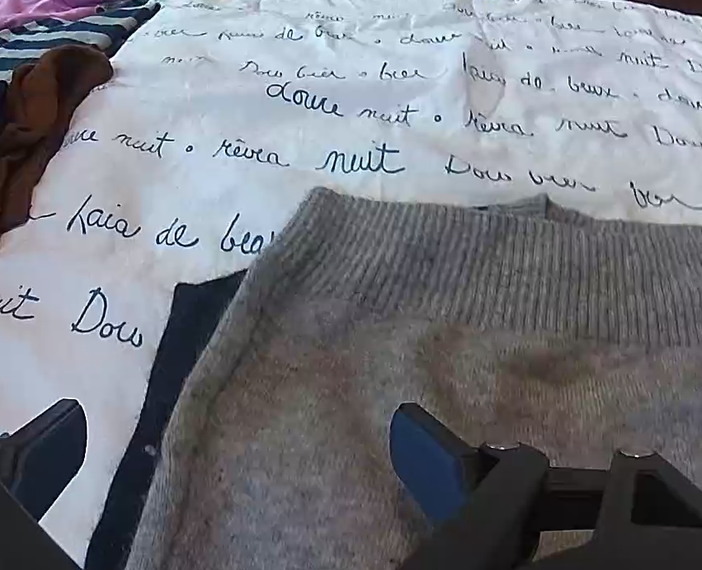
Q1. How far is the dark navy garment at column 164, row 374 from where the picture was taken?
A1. 21.1 centimeters

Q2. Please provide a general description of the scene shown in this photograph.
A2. Several garments and pieces of fabric lie on a white cloth printed with cursive writing, with a grey ribbed knit in the foreground partly covering a dark item. Brown, striped and pink fabrics are visible towards the upper left. The two blue-padded jaws of a gripper extend into the lower part of the view.

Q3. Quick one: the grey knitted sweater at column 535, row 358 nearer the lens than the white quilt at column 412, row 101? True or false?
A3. True

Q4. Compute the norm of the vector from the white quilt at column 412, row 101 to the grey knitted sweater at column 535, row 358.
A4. 21.2 centimeters

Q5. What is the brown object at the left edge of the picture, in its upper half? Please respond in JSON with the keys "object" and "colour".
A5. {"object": "crumpled piece of fabric or clothing", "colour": "brown"}

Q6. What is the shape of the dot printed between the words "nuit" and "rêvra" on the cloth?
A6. Small and round.

